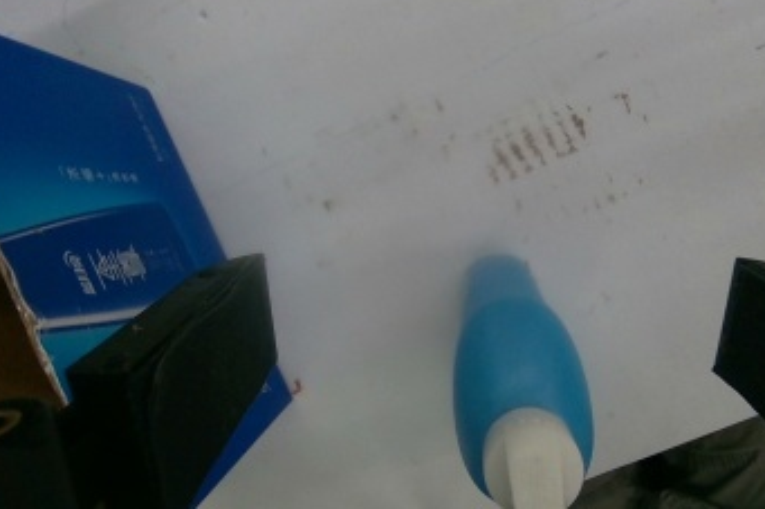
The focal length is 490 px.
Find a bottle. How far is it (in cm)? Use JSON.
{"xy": [521, 391], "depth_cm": 17.7}
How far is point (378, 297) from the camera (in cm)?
34.8
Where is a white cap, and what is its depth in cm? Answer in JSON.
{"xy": [532, 451], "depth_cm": 15.3}
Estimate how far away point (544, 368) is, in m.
0.183
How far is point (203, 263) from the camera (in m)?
0.317
